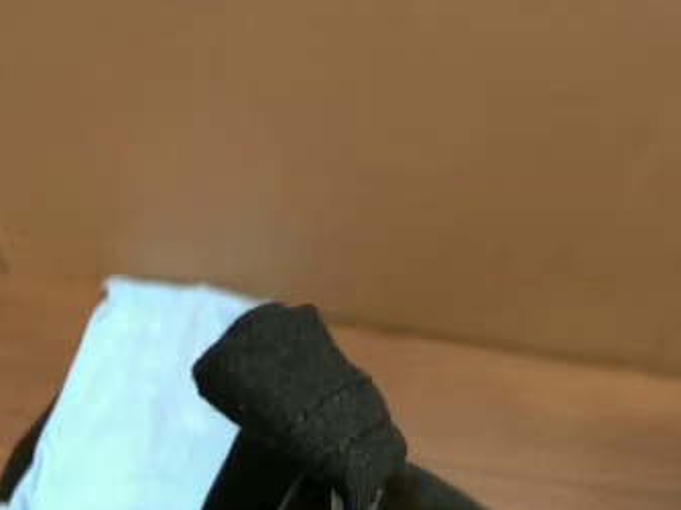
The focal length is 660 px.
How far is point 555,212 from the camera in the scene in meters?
0.666

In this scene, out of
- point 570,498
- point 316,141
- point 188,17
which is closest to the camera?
point 188,17

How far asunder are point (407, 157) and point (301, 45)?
149mm

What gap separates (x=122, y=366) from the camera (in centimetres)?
72.3

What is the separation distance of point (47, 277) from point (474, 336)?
534 millimetres

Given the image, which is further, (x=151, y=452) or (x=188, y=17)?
(x=151, y=452)

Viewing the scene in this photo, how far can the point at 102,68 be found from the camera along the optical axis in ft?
1.966

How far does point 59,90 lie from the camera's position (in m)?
0.623

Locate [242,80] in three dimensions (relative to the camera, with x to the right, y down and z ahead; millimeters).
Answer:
(-87, -157, 593)

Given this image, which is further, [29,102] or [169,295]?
[169,295]

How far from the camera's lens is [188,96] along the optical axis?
61.2 centimetres

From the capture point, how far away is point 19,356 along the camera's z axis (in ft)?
2.437

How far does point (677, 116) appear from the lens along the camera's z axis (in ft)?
1.880

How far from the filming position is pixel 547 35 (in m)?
0.532

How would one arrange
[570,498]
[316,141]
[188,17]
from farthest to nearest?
1. [570,498]
2. [316,141]
3. [188,17]

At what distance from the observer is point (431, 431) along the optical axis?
733 mm

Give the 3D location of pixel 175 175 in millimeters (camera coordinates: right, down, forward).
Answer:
(-169, -82, 684)

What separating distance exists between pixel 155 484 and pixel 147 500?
0.017m

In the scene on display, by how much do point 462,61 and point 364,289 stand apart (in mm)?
313

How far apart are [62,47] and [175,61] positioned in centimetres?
10.3

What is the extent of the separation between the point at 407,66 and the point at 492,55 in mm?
72

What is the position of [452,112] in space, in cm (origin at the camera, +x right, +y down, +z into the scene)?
(10.1, -12.9, 59.4)

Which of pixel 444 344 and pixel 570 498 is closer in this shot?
pixel 570 498
